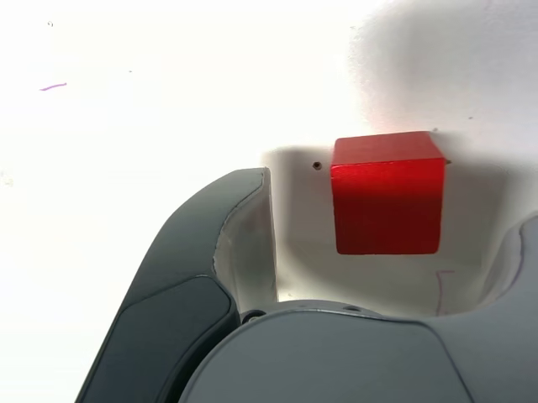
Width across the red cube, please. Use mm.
Approx. 40 mm
